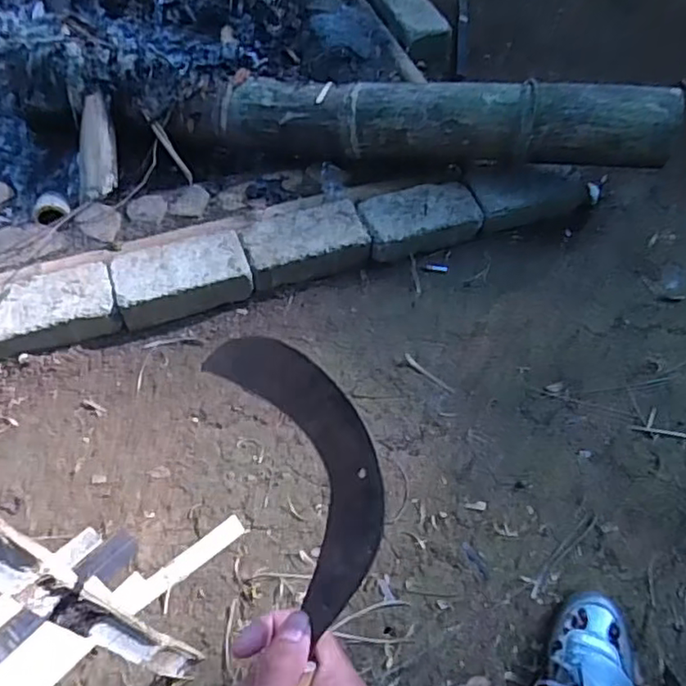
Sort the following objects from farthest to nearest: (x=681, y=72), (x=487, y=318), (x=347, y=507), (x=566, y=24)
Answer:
(x=566, y=24) → (x=681, y=72) → (x=487, y=318) → (x=347, y=507)

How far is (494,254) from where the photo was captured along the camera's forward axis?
1.11 m

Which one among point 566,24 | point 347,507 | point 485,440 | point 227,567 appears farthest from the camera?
point 566,24

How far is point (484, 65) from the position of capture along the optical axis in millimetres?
1419

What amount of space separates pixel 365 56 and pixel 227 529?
40.24 inches

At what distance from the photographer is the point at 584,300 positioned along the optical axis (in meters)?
1.07

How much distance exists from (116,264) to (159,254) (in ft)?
0.22

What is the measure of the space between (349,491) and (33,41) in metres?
1.23

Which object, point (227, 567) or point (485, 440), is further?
point (485, 440)

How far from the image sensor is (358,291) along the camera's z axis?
106.3 cm

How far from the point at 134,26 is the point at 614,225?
110.2cm

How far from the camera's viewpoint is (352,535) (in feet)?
0.98

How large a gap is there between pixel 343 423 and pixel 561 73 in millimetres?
1329

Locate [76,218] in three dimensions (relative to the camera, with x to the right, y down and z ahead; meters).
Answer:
(-0.454, -0.213, 1.064)

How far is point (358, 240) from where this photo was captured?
3.423 ft

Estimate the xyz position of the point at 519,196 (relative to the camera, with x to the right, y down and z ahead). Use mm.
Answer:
(313, -261, 1109)

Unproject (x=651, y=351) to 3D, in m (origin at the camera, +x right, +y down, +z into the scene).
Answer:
(0.495, 0.014, 1.004)

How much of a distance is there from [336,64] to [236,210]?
48.6 centimetres

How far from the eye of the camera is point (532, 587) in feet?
2.59

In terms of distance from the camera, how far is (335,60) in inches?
53.32

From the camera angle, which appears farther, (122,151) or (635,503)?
(122,151)

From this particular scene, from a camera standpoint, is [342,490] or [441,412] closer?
[342,490]

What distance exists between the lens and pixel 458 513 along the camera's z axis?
0.84 metres
